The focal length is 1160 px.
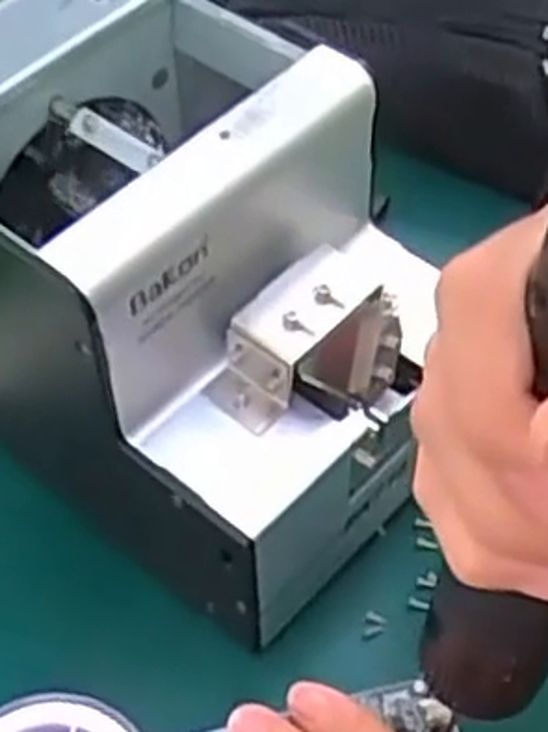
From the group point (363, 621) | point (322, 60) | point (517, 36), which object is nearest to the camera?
point (322, 60)

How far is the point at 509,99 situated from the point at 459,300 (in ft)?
1.044

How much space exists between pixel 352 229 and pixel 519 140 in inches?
5.78

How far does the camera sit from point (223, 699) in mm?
427

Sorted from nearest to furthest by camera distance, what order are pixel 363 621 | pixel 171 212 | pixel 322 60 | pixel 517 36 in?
1. pixel 171 212
2. pixel 322 60
3. pixel 363 621
4. pixel 517 36

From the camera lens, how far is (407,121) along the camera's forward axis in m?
0.538

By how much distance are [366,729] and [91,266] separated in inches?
5.98

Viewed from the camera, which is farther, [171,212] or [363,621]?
[363,621]

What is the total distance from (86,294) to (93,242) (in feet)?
0.058

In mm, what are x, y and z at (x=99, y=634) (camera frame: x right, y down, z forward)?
(-67, 104, 446)

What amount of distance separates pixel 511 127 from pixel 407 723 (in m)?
0.280

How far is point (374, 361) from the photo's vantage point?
1.211ft

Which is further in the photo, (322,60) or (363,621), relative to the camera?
(363,621)

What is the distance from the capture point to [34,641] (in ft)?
1.438

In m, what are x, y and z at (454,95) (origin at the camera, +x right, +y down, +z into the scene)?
(0.080, -0.120, 0.522)

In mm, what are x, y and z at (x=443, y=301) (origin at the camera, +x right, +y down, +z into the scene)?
(32, -12, 221)

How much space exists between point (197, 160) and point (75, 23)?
0.079 meters

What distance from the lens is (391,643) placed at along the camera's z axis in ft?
1.317

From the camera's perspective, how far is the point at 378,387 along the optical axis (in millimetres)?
372

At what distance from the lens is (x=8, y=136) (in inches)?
14.75

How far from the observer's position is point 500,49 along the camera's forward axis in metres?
0.523

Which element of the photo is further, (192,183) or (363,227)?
(363,227)

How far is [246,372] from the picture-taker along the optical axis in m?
0.367
